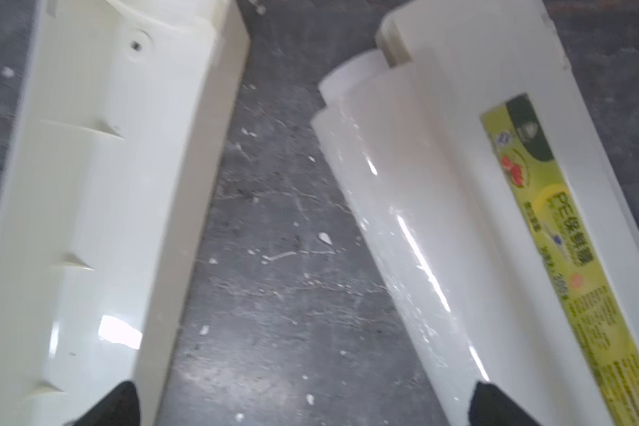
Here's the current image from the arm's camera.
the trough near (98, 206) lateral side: Left
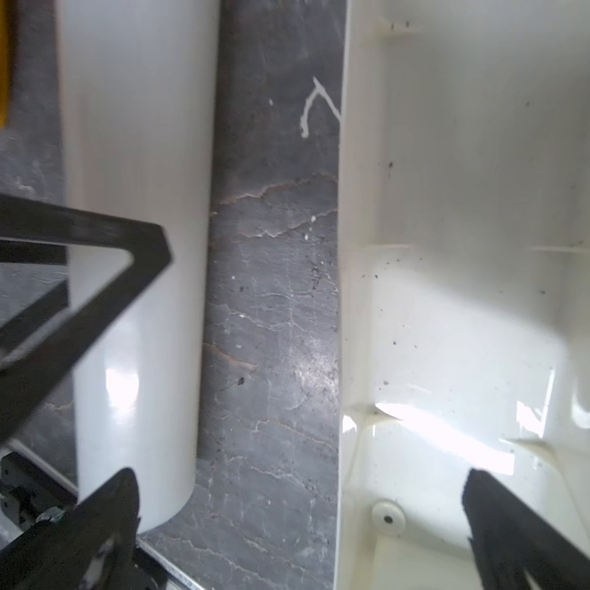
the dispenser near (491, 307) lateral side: Right
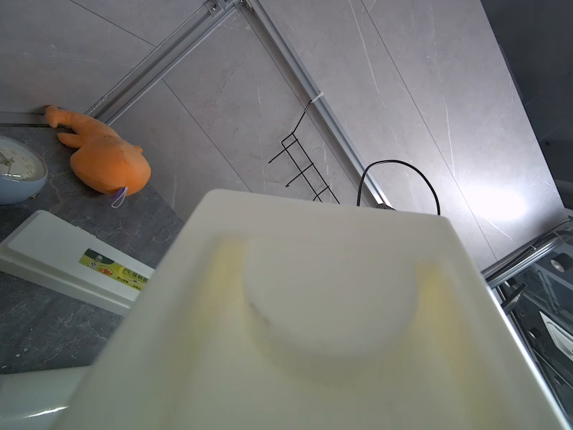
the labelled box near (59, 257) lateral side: Left
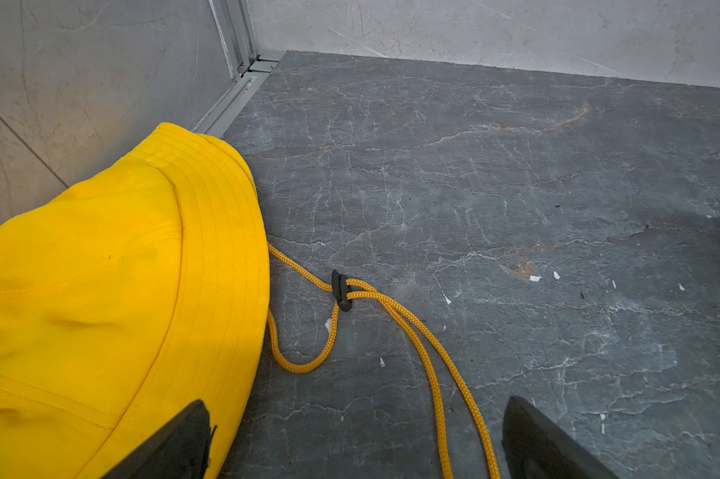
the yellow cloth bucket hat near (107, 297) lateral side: Left
